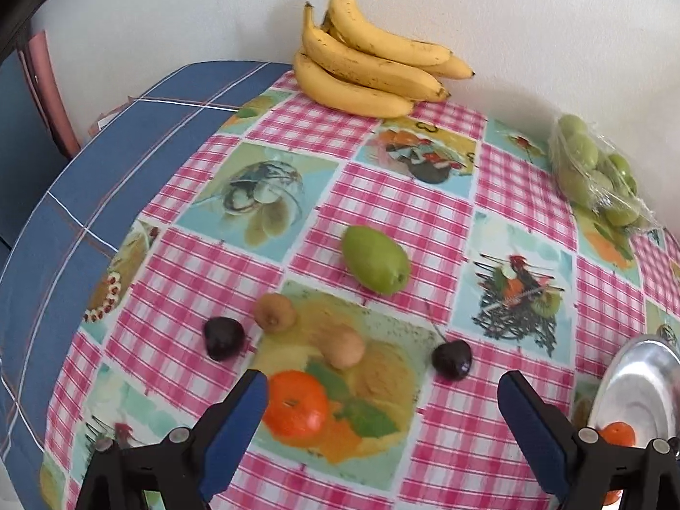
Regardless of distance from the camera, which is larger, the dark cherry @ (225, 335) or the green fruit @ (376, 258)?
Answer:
The green fruit
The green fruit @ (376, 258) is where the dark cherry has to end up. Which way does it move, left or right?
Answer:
Right
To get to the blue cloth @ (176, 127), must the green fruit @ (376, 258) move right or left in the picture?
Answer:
Left
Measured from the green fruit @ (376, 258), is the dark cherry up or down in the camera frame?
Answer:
Down
